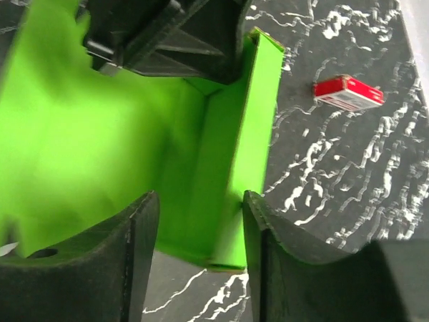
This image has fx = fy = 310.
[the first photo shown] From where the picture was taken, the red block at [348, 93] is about 0.301 m away.
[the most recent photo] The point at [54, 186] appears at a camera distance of 0.179 m.
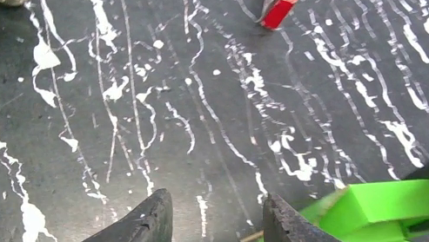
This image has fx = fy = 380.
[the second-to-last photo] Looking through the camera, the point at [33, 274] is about 0.046 m away.
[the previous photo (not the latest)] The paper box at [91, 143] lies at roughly 0.191 m from the camera.
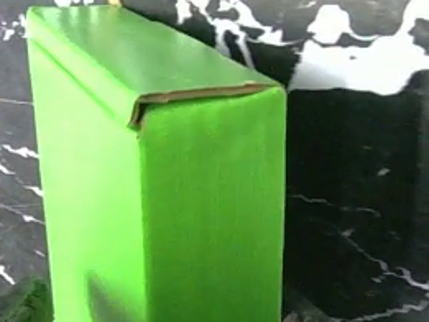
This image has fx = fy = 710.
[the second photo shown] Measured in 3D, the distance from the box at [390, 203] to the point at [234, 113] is 0.131 m.
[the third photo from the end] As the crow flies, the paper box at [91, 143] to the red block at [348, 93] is 0.241 m.
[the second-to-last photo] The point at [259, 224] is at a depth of 0.253 m.
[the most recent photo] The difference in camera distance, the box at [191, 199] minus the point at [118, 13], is -0.054 m.
